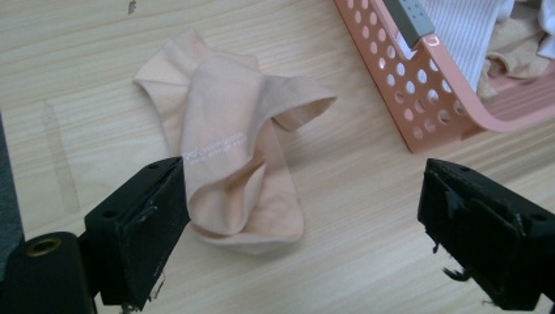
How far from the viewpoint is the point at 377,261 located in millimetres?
207

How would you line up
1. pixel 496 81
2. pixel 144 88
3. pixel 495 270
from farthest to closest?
1. pixel 496 81
2. pixel 144 88
3. pixel 495 270

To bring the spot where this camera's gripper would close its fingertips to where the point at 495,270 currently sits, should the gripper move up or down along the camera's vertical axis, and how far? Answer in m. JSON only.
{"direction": "down", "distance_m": 0.020}

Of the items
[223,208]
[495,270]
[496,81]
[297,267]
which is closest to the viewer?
[495,270]

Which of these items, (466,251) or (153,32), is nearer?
(466,251)

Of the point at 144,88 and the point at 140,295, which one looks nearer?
the point at 140,295

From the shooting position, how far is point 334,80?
24.1 cm

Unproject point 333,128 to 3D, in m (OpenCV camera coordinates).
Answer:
(0.045, -0.023, 0.230)

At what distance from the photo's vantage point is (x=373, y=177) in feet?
0.732

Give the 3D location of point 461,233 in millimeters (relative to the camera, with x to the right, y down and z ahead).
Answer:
(51, 21, 78)

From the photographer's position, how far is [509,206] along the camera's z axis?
0.215 feet

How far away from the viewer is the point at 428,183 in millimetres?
89

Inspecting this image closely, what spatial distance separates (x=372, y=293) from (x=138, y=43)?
0.266m

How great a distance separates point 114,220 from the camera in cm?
6.1

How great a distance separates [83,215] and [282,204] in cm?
13.9

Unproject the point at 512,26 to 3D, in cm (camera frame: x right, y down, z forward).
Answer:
(19.4, -10.8, 23.4)

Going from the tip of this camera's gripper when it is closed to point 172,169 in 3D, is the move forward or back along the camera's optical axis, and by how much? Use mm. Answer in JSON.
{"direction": "back", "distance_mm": 26}

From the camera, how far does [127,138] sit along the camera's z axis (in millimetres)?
212

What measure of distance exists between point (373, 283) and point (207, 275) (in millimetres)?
118

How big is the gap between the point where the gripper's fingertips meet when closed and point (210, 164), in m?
0.086

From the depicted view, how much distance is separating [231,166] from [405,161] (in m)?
0.141

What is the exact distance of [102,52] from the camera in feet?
0.747

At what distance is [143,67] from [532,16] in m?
0.326

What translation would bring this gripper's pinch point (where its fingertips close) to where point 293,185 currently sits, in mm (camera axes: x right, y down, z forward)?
(3, 14, 102)

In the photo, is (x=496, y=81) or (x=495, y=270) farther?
(x=496, y=81)

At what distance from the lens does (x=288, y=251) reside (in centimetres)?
20.3

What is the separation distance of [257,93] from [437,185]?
13.8 centimetres
